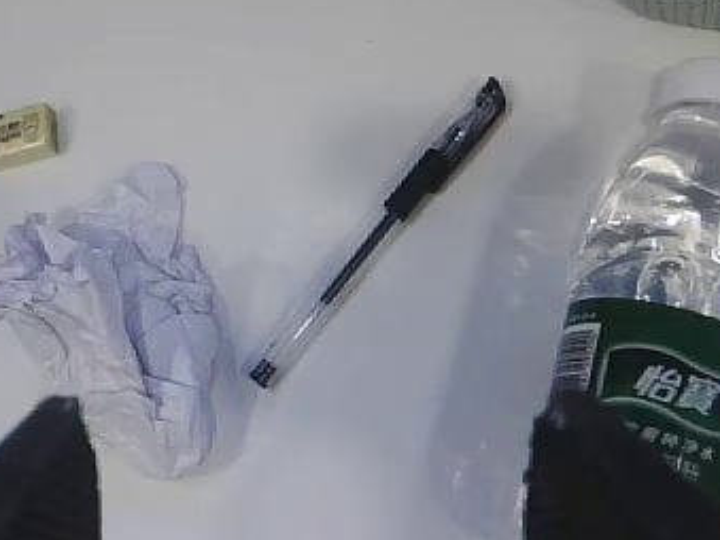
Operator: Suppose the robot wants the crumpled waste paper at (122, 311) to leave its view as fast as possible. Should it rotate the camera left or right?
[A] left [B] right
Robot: B
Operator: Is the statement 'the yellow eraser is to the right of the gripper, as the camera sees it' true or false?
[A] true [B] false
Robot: B
